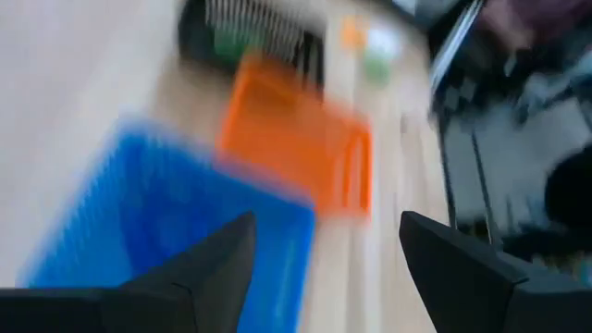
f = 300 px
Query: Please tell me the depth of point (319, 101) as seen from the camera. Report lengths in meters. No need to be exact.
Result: 0.31 meters.
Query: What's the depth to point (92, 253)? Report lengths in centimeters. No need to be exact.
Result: 21 centimeters.
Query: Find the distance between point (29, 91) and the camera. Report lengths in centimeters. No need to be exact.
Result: 22 centimeters.
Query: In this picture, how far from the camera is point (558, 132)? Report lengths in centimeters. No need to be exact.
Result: 292 centimeters.
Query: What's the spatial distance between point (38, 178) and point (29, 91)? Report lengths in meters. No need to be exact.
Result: 0.07 meters.
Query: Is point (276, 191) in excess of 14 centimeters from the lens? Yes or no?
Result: Yes.
